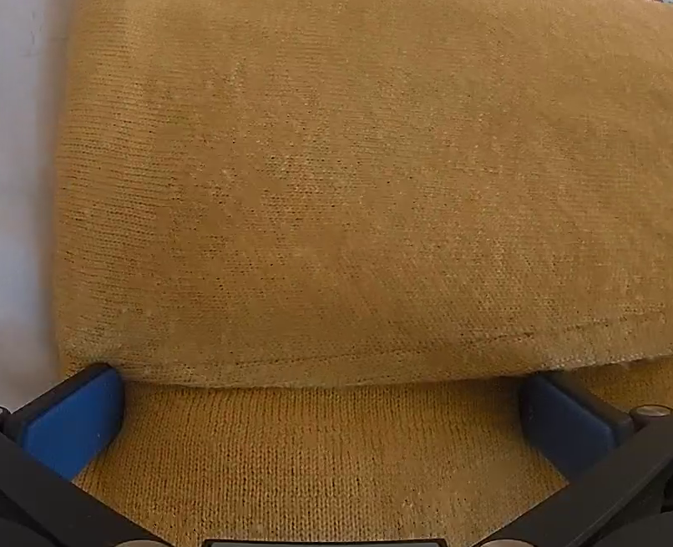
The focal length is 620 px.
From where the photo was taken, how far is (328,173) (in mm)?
139

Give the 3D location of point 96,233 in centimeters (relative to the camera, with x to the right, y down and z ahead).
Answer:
(-5.4, -0.9, 13.3)

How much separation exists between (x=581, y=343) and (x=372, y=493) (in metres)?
0.06

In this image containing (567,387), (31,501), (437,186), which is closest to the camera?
(31,501)

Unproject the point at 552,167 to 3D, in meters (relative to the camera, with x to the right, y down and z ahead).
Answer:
(0.053, -0.025, 0.144)

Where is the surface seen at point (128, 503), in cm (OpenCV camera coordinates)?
(-4.2, 4.8, 11.6)

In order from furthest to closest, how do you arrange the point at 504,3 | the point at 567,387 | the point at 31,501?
the point at 504,3 → the point at 567,387 → the point at 31,501

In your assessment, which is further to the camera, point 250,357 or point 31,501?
point 250,357

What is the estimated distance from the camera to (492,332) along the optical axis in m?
0.13

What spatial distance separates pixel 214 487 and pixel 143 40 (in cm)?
11.1

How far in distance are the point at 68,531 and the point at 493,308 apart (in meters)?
0.09

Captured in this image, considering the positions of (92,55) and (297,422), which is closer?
(297,422)

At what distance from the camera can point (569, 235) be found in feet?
0.45

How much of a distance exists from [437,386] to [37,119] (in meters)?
0.12

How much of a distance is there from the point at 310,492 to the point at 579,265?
76 millimetres

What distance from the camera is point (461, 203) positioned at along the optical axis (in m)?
0.14

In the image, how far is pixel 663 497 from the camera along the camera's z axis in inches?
3.34

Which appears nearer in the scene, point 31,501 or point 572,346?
point 31,501

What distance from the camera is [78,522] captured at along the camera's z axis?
0.219 feet

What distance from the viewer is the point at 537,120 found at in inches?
5.88

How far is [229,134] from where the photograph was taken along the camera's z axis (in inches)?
5.54

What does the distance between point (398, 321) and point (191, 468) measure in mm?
53

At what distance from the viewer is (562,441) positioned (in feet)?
0.36
